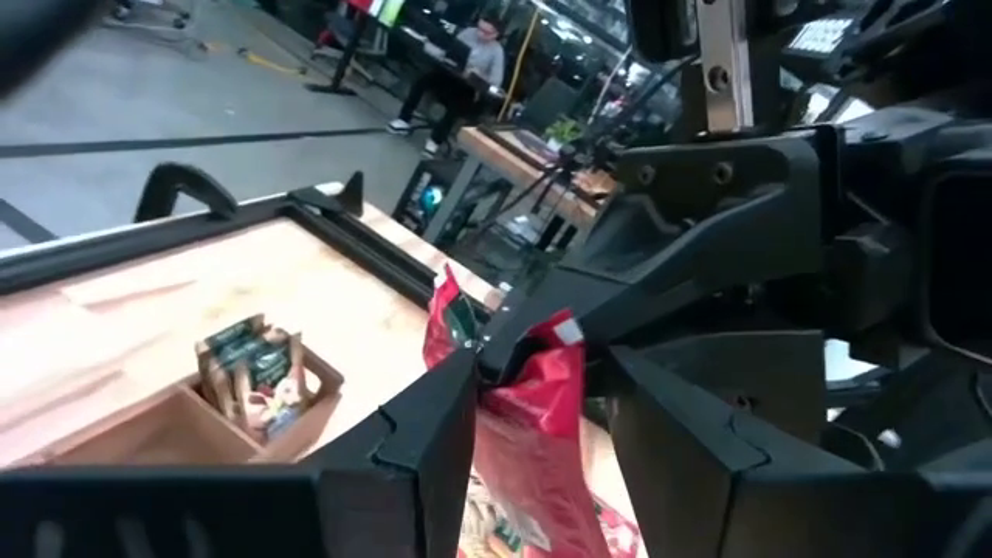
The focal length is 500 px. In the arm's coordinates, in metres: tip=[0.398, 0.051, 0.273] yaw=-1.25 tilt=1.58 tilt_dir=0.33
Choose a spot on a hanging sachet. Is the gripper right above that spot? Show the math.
Hanging sachet: at (526, 450)
Going straight down, the gripper lands at: (545, 371)
Offset right in the picture ~ 0.002 m
Offset up in the picture ~ -0.014 m
Picture right, in the arm's axes = (cos(yaw), sin(yaw)) = (cos(-1.25), sin(-1.25)) = (0.315, -0.949)
Picture up, in the arm's axes = (-sin(yaw), cos(yaw)) = (0.949, 0.315)
Move = offset right * picture right + offset up * picture up = 0.002 * (0.315, -0.949) + (-0.014) * (0.949, 0.315) = (-0.013, -0.006) m
New position = tip + move = (0.398, 0.051) + (-0.013, -0.006) = (0.385, 0.045) m
Length of the move = sqrt((-0.013)**2 + (-0.006)**2) = 0.014 m
Lined up (within 0.02 m)? 0.014 < 0.02, so yes
